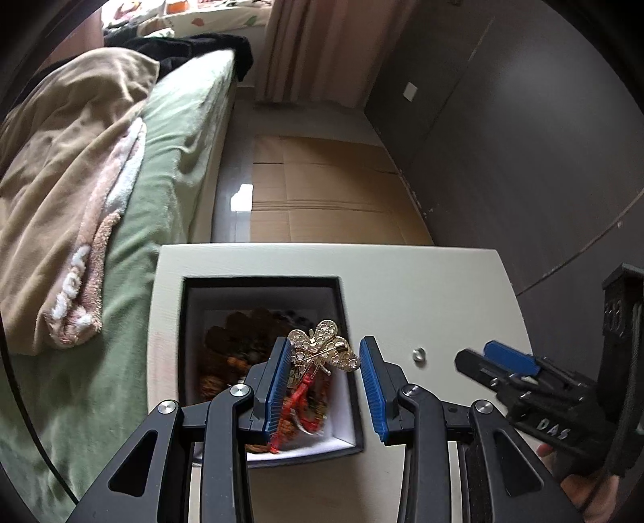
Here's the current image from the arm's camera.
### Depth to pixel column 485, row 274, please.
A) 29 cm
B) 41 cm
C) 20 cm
A

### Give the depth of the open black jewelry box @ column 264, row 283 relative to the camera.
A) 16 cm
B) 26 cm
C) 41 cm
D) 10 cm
A

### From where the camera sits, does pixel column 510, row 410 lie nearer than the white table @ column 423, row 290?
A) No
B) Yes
B

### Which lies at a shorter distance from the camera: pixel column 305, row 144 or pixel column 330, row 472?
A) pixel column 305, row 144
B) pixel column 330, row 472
B

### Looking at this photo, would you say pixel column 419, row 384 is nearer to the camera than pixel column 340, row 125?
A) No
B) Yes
B

